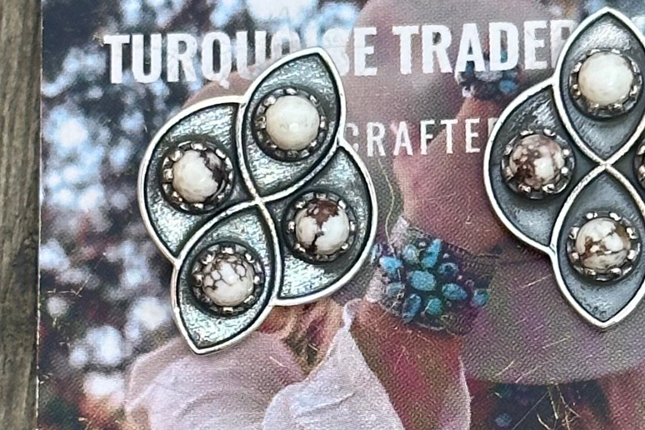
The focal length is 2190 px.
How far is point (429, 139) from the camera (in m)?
0.19
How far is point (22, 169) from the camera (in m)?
0.20
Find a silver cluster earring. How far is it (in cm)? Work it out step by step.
Pixel: (606, 167)
Edges: (601, 326), (610, 7)
Apparent span = √((610 − 601)² + (326 − 7)²) = 319 px
True span ≈ 2.8 cm
Depth = focal length × true span / apparent span = 2190 × 2.8 / 319 = 19.2 cm
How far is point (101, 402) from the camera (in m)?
0.19
